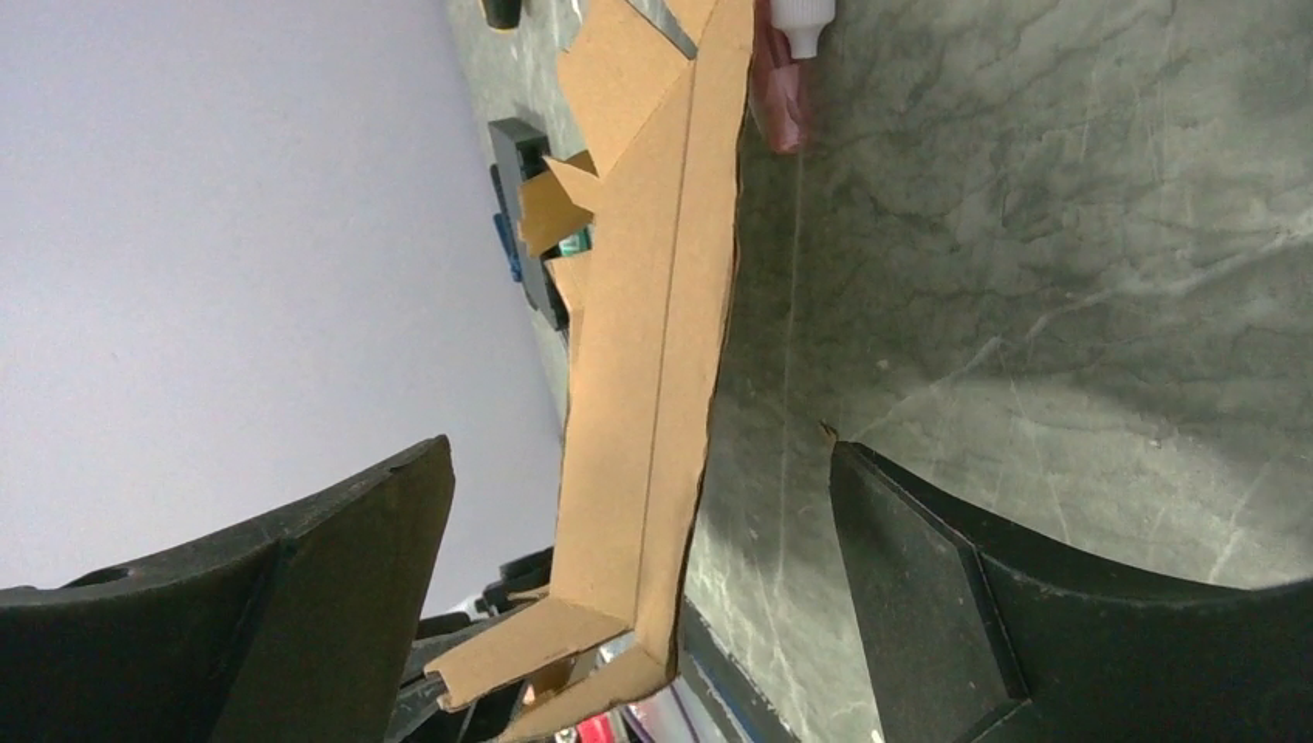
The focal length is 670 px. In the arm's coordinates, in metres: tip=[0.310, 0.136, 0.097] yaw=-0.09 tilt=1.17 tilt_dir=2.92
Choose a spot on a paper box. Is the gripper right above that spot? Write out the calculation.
Paper box: pixel (654, 99)
Where the gripper would land: (950, 351)
Offset right in the image: about -0.128 m
Offset up in the image: about 0.024 m
Image right, in the arm's axes = (cos(yaw), sin(yaw)) = (cos(-0.09), sin(-0.09)) = (0.996, -0.090)
Image up, in the arm's axes = (-sin(yaw), cos(yaw)) = (0.090, 0.996)
Move = offset right * image right + offset up * image up = -0.128 * (0.996, -0.090) + 0.024 * (0.090, 0.996) = (-0.125, 0.035) m
Goal = tip + move = (0.310, 0.136) + (-0.125, 0.035) = (0.185, 0.171) m
Distance to move = sqrt((-0.125)^2 + 0.035^2) = 0.130 m
Lined up (within 0.02 m)? 0.130 >= 0.02, so no
